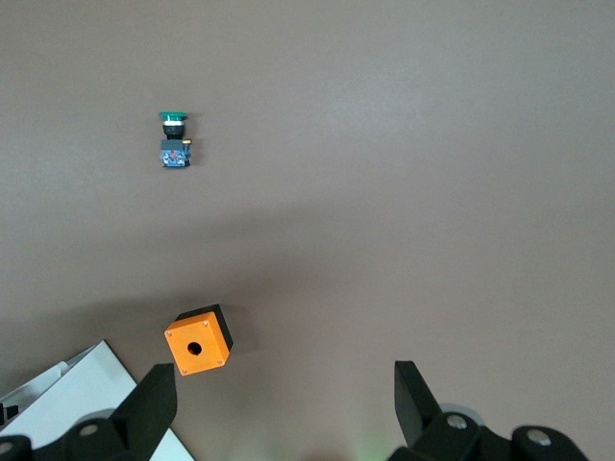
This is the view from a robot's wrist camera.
Operator: Along the gripper's pointing direction, would the orange box located at (199, 340) lie beyond a 0.8 meters advance?
Robot: No.
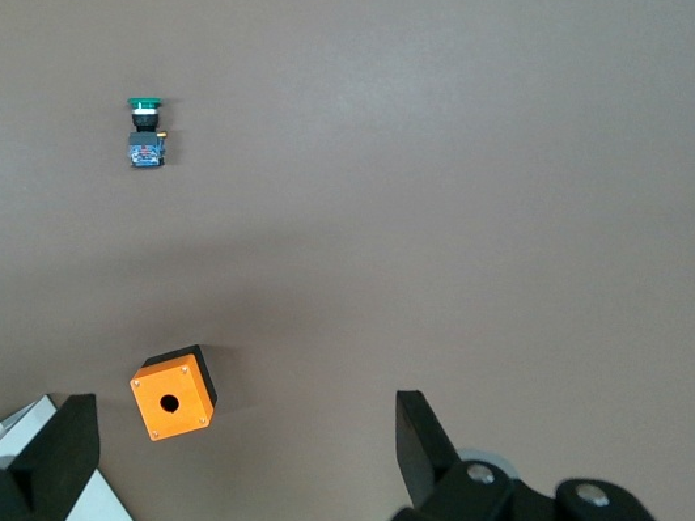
Operator: Along the gripper's pointing direction, would the orange box located at (174, 390) lie beyond a 0.8 meters advance?
Robot: No.
